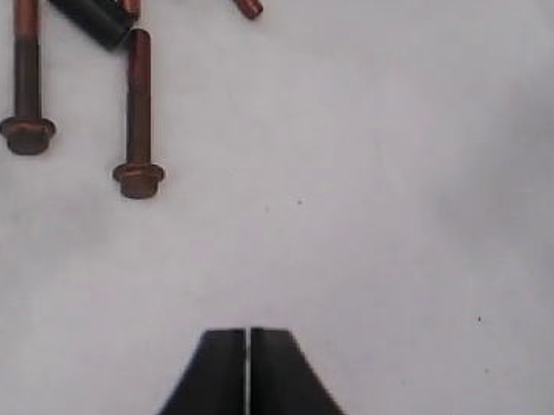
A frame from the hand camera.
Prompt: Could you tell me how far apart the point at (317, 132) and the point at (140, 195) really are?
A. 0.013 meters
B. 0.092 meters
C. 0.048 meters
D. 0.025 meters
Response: B.

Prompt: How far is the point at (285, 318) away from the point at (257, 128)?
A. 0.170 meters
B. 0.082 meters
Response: B.

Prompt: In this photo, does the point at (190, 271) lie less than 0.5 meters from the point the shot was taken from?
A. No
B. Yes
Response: B.

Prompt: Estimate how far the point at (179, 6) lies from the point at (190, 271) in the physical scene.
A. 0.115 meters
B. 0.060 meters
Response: A.

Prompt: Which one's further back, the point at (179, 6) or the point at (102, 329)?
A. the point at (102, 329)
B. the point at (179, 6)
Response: B.

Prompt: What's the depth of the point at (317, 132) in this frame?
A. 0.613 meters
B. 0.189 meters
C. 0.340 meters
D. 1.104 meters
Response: C.

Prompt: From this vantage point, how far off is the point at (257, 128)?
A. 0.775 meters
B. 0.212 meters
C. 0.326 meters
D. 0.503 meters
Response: C.

